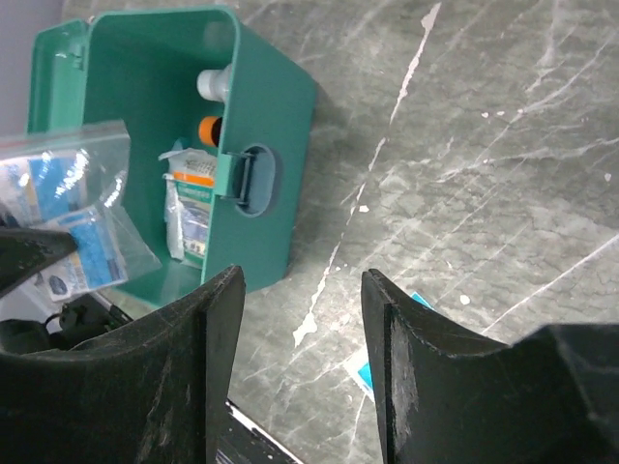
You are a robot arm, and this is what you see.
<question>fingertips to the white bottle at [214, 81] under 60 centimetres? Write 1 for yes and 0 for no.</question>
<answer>1</answer>
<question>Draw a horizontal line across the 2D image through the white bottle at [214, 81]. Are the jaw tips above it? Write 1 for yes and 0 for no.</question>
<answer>0</answer>
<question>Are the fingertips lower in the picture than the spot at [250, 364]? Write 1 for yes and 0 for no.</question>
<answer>0</answer>
